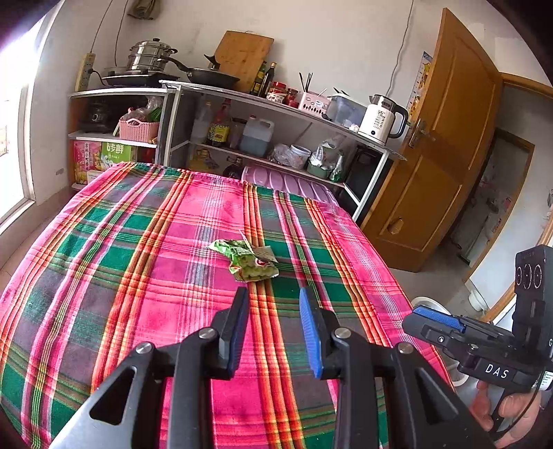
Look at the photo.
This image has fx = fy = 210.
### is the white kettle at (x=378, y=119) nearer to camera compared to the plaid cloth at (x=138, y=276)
no

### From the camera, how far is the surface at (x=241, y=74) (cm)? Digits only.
93.2

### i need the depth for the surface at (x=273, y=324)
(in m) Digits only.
0.207

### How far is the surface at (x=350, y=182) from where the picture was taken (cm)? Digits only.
123.1

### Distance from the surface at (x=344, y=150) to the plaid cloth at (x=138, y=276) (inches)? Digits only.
54.1

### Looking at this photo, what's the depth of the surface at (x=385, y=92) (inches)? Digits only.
40.4

